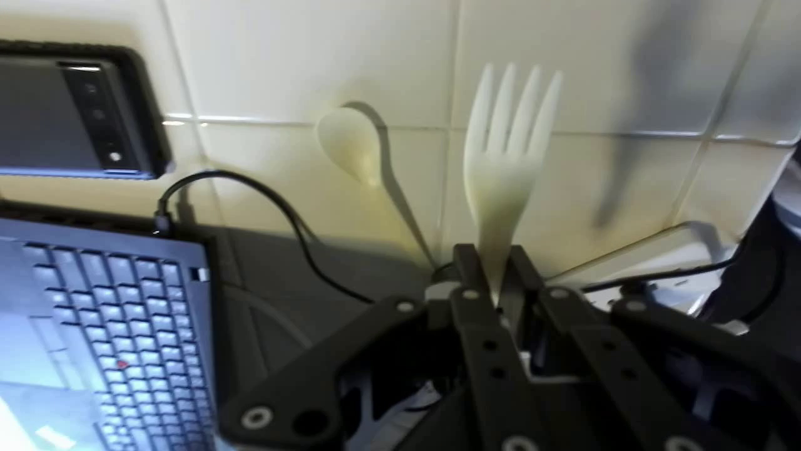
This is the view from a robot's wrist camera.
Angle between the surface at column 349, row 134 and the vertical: 86 degrees
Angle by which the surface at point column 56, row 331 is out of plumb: 89 degrees
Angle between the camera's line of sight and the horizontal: 54 degrees
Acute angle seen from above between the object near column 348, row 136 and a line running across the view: 66 degrees
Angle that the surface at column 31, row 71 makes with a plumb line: 88 degrees
